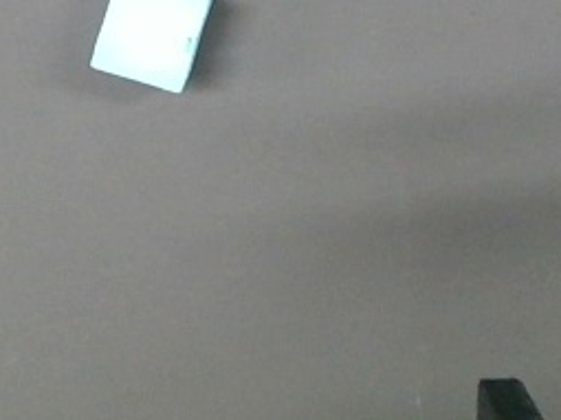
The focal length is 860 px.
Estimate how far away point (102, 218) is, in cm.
61.1
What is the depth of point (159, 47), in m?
0.53
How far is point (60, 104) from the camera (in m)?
0.59
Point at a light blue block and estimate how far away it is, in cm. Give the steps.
Pixel: (150, 38)
Edges: (107, 14), (199, 43)
Size in the image = √((199 - 107)² + (43 - 14)²) = 96 px
Physical size ≈ 5.9 cm
Distance = focal length · physical size / size in the image = 860 · 5.9 / 96 = 52.9 cm
